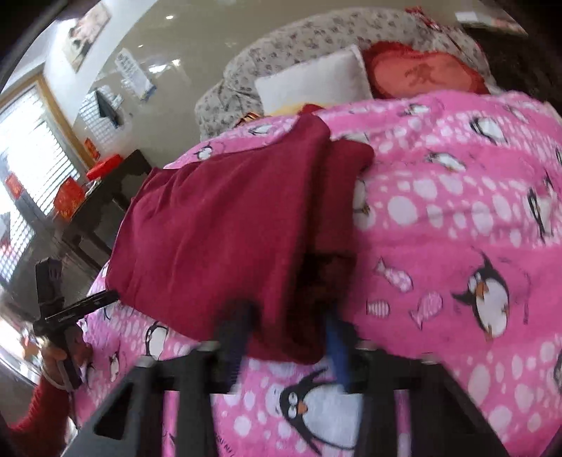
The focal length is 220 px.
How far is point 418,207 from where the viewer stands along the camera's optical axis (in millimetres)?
113

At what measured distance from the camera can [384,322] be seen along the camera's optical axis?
98 millimetres

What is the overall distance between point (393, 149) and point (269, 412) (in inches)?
10.00

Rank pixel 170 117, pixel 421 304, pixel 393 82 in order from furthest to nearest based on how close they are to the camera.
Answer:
pixel 170 117, pixel 393 82, pixel 421 304

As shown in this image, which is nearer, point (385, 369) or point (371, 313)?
point (385, 369)

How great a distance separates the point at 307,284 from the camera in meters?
0.11

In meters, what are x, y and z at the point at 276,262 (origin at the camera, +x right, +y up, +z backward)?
(-0.003, -0.007, -0.112)

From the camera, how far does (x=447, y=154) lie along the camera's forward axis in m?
0.14

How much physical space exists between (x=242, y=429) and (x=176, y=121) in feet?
5.34

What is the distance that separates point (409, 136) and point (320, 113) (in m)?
0.23

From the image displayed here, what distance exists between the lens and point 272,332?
9.7cm

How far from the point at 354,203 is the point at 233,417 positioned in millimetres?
163

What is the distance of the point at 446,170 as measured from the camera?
4.96 inches

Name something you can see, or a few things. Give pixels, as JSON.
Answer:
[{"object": "window", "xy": [32, 169]}]

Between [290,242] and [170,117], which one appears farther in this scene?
[170,117]

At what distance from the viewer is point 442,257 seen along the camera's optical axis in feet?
0.31

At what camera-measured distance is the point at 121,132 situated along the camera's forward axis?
1.29 metres

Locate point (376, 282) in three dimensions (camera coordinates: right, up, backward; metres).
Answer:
(0.050, -0.018, -0.108)
